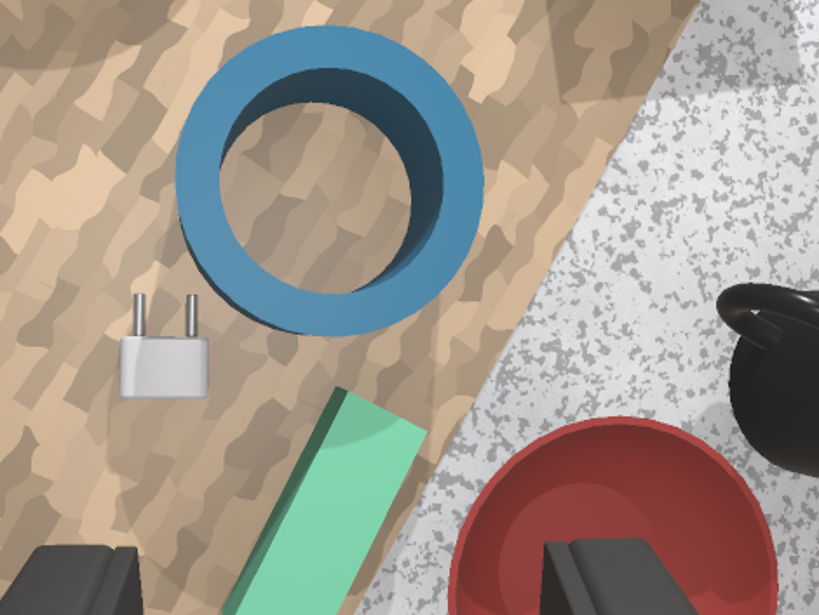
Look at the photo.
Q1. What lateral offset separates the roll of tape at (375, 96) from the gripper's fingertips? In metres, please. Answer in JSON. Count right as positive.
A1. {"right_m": 0.014}

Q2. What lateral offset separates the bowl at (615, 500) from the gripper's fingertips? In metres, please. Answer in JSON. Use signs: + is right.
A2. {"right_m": 0.112}

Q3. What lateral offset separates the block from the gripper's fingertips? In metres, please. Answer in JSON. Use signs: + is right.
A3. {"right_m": -0.004}

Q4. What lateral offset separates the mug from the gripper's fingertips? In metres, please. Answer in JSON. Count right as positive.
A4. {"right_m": 0.171}

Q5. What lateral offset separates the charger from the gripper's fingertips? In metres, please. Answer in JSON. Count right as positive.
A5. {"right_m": -0.062}

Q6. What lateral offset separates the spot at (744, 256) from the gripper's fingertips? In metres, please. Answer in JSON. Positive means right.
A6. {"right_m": 0.170}

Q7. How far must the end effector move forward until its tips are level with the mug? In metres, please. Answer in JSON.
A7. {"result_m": 0.216}

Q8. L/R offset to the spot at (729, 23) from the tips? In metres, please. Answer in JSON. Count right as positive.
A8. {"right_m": 0.164}

